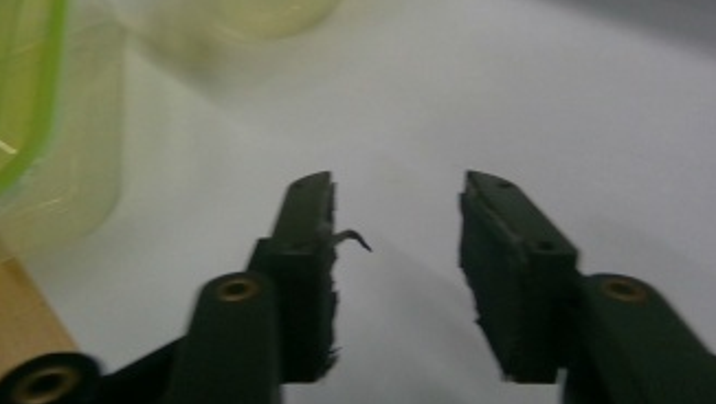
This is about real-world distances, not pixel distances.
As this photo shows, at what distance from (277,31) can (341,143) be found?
7.0 cm

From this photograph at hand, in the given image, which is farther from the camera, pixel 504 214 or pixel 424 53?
pixel 424 53

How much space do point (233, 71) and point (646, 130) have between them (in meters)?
0.159

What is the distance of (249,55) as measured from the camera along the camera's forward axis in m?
0.207

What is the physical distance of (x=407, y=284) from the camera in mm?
147

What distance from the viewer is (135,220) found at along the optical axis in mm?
185

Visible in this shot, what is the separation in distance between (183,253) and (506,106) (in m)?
0.126

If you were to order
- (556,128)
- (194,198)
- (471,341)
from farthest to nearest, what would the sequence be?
(194,198) > (556,128) > (471,341)

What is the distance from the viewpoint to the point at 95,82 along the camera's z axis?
0.227 meters

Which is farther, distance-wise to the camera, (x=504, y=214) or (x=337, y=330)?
(x=337, y=330)

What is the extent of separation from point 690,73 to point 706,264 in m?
0.066

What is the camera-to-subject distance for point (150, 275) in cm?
17.2

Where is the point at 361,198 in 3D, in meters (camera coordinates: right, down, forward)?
(0.001, -0.001, 0.163)

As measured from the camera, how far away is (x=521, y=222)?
81 millimetres

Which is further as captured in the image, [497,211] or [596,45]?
[596,45]

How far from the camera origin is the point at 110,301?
0.564ft

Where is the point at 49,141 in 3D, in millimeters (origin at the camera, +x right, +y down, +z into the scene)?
(-88, -17, 134)

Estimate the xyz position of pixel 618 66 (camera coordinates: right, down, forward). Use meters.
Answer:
(0.090, -0.047, 0.162)

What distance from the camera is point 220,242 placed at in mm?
169

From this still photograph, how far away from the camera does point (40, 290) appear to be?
0.182 m

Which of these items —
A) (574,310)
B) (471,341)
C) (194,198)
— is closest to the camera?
(574,310)

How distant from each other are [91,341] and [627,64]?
0.209 m
